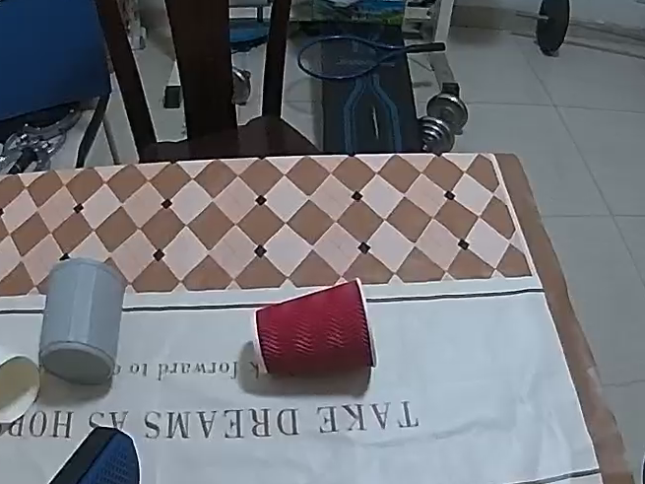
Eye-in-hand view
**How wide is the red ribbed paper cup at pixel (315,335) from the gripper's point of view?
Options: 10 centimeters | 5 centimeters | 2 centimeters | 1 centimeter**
10 centimeters

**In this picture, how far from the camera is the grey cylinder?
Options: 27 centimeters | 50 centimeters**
50 centimeters

